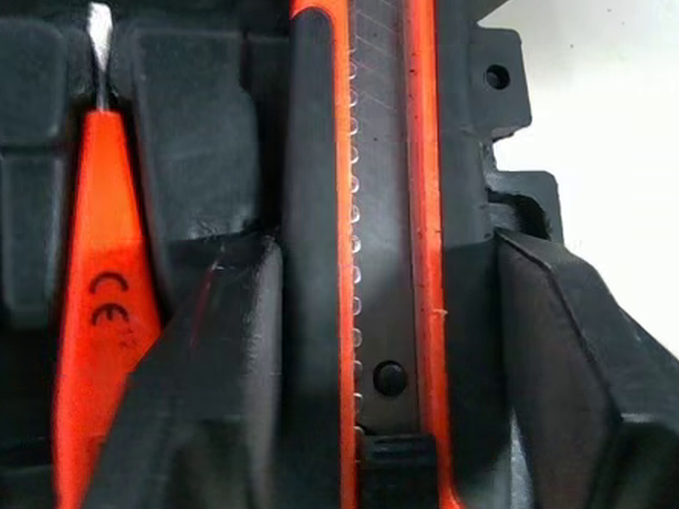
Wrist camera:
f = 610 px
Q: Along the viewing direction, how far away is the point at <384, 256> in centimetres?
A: Estimated at 10.4 centimeters.
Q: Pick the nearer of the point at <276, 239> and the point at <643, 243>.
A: The point at <276, 239>, I think.
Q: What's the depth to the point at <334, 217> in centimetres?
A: It's about 9.5 centimeters away.
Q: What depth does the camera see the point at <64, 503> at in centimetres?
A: Around 8.6 centimeters.
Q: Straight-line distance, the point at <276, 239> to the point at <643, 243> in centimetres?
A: Straight line: 10.0 centimeters.
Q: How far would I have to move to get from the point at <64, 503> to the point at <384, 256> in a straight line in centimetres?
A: Somewhere around 6.1 centimeters.
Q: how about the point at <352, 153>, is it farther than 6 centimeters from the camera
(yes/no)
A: Yes.
